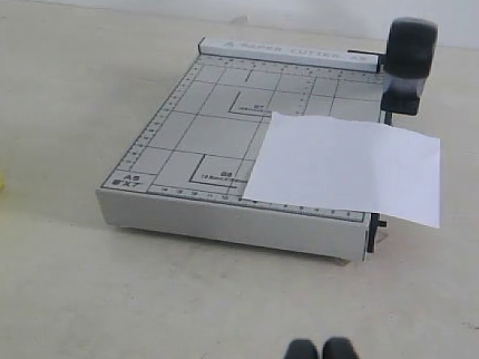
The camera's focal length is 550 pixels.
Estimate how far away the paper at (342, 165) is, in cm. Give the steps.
Real span ≈ 12.9 cm
Edges: (259, 153), (439, 180)
Span in pixels = sqrt((439 - 259)^2 + (180 - 153)^2) = 182 px
Depth = focal length * real span / span in pixels = 550 * 12.9 / 182 = 39.0 cm
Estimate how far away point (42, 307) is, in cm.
33.4
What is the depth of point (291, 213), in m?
0.345
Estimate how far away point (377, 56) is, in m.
0.494
